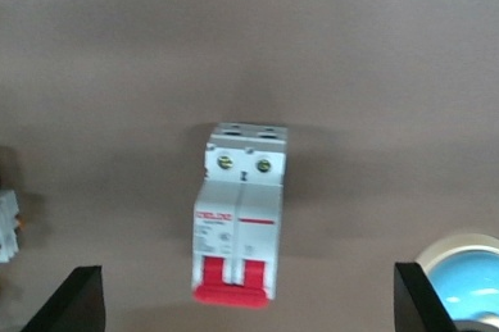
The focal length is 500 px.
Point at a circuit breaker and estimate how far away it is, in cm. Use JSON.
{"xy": [241, 213], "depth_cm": 21.0}
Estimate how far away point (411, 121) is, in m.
0.26
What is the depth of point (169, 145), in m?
0.27
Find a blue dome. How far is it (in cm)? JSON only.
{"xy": [485, 285], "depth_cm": 25.3}
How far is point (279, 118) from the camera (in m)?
0.27
